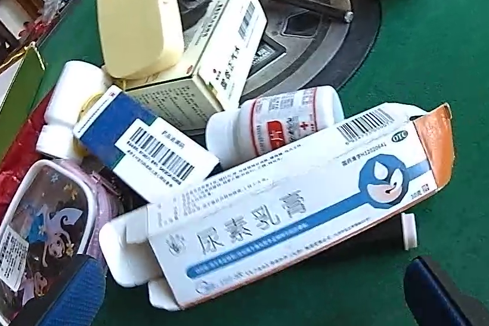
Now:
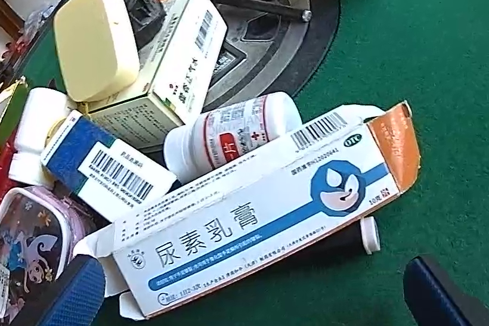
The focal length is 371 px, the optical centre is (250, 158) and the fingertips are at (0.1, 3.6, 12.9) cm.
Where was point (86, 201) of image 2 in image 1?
[121, 177]
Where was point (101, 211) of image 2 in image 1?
[137, 189]
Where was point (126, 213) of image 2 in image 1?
[163, 193]
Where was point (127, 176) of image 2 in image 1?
[167, 156]
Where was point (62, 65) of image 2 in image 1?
[103, 40]
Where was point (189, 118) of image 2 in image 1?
[229, 105]
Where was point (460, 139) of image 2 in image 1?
out of view
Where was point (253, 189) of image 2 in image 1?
[303, 178]
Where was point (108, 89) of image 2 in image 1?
[150, 68]
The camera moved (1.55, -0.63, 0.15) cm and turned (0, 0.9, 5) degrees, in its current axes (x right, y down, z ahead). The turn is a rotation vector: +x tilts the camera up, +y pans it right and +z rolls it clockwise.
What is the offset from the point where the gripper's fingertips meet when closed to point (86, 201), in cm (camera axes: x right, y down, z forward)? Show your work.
Match in image 1: (121, 177)
Lens distortion: too large to triangulate
Depth by eye ≈ 15.0 cm
Right of the camera ≈ -7.2 cm
Down from the camera ≈ 1.8 cm
Offset = (right, down, depth) - fingertips = (-7.2, 1.8, 15.0) - (0.1, 3.6, 12.9) = (-7.3, -1.8, 2.1) cm
Between the fingers? no
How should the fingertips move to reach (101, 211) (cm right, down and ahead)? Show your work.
Match in image 1: (137, 189)
Lens distortion: too large to triangulate
Depth by eye ≈ 14.8 cm
Right of the camera ≈ -6.4 cm
Down from the camera ≈ 2.2 cm
Offset = (right, down, depth) - fingertips = (-6.4, 2.2, 14.8) - (0.1, 3.6, 12.9) = (-6.5, -1.4, 1.9) cm
Between the fingers? no
